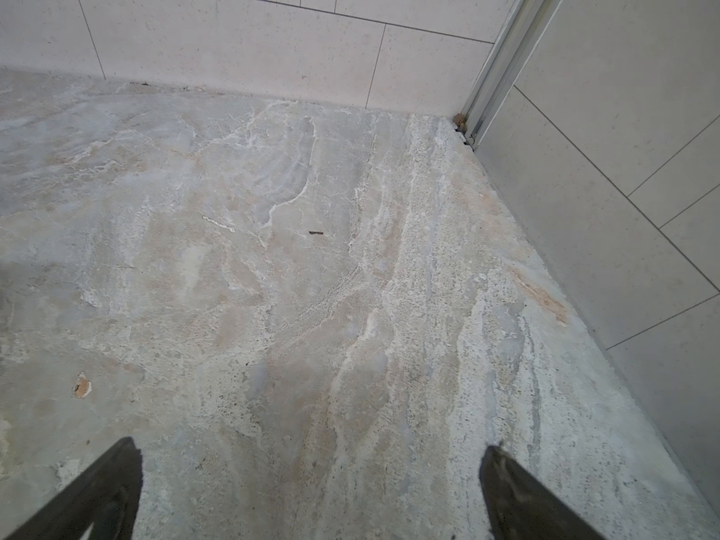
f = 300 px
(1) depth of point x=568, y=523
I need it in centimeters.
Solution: Looks like 6.3 centimeters.
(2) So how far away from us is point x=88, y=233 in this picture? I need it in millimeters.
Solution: Estimated at 189 millimeters.
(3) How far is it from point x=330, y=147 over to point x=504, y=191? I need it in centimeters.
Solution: Looks like 23.3 centimeters.
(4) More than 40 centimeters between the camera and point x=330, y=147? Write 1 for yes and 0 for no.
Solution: 0
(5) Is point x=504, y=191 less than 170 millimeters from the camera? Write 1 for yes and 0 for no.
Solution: 0
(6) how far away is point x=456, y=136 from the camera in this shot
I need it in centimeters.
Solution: I'd say 40.2 centimeters.
